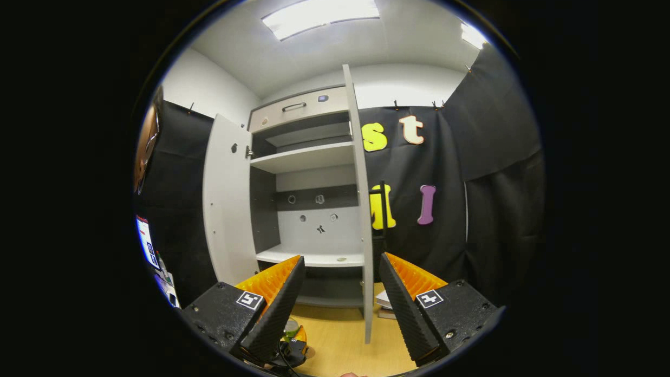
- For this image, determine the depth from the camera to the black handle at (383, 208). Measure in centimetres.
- 96.4 cm
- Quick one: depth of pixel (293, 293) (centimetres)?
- 9.5 cm
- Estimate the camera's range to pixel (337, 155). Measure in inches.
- 26.0 in
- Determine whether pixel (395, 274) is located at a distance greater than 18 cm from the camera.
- no
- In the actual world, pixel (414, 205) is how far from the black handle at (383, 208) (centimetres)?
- 24.2 cm
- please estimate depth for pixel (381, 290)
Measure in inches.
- 26.9 in
